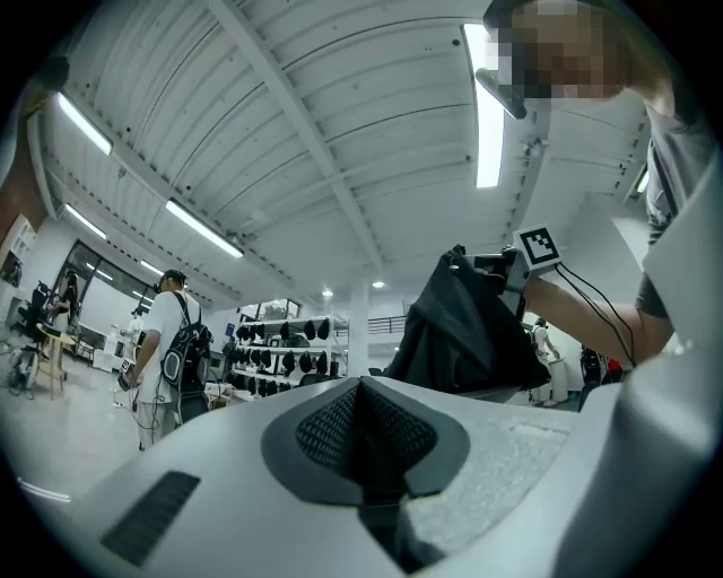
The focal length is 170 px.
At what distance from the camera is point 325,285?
3.196 m

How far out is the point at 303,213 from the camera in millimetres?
1984

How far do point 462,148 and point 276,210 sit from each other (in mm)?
2161

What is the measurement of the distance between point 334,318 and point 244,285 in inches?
112.55

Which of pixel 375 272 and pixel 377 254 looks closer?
pixel 377 254

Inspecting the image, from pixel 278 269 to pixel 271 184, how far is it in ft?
5.966

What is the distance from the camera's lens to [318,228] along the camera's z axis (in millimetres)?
2229

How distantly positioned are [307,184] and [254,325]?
2364mm

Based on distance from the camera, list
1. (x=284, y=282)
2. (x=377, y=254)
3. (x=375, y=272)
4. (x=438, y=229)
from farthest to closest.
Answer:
(x=284, y=282)
(x=375, y=272)
(x=377, y=254)
(x=438, y=229)

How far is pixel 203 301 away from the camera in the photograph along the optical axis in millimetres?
4097

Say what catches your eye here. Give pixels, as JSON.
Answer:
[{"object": "clothing", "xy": [464, 327]}]

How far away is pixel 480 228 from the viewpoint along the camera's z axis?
2.053 m

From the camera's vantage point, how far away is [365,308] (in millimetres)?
2675

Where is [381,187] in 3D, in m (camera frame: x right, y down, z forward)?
(0.215, -1.091, 1.664)

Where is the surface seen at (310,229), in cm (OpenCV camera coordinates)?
(-70.6, -83.3, 224.2)

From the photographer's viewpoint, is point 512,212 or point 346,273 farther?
point 346,273

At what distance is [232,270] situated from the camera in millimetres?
3090

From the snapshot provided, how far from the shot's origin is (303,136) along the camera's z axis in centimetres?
103.0
